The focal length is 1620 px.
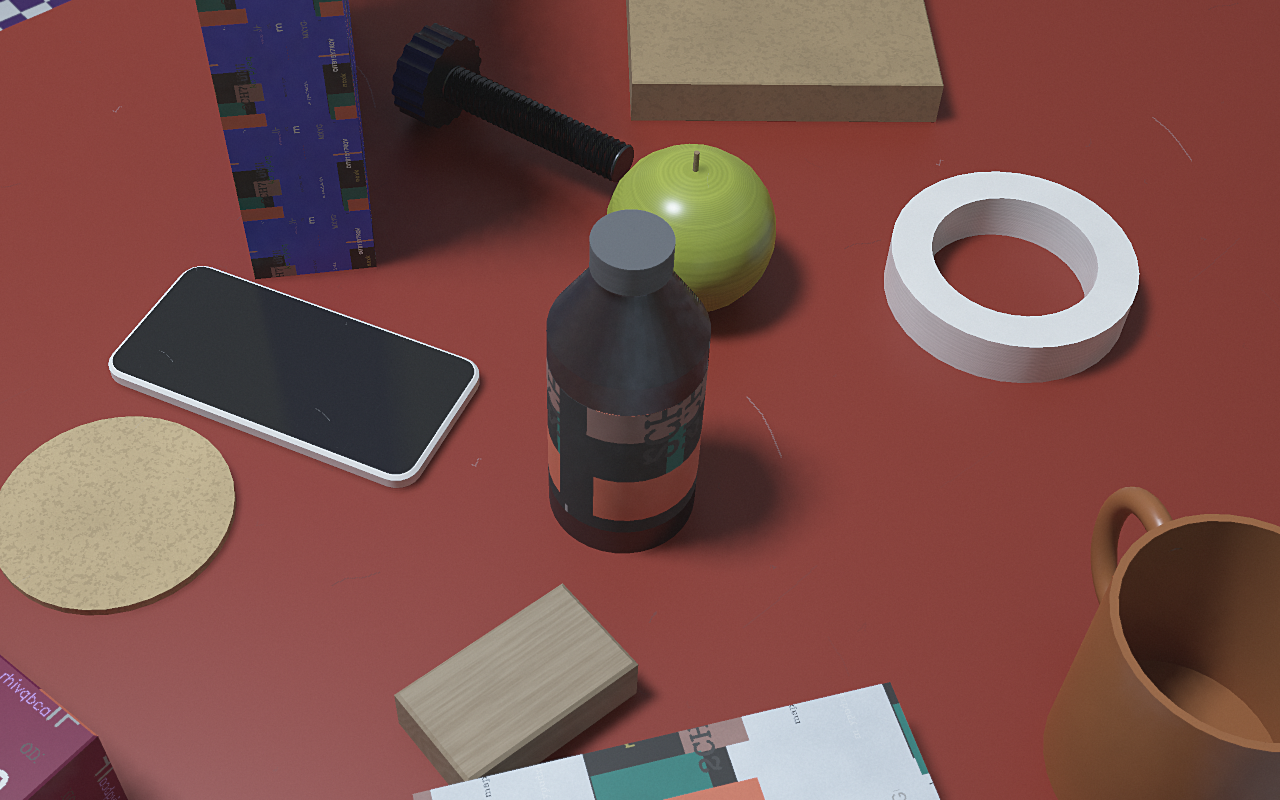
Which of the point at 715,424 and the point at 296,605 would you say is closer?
the point at 296,605

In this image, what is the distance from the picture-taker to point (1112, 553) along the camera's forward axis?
618 mm

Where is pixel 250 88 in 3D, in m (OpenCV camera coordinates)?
(-0.160, -0.128, 0.665)

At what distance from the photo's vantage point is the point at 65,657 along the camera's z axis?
61.9cm

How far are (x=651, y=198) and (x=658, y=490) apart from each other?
140mm

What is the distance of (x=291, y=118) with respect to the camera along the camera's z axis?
68.0 cm

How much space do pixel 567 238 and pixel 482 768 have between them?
0.955 ft

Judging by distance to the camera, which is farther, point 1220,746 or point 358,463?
point 358,463

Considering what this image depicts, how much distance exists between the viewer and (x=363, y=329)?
2.364 ft

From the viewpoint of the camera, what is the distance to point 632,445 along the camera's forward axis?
603 mm

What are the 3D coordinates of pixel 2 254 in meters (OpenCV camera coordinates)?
(-0.297, -0.068, 0.754)

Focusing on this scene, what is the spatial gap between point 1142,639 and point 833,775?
0.460 feet

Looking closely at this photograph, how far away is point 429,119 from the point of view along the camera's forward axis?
2.635 feet

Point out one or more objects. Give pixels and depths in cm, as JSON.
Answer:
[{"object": "bottle", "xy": [626, 389], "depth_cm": 57.9}]

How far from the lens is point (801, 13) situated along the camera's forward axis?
0.850 metres

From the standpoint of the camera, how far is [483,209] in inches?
30.86

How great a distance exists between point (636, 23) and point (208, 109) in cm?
22.4
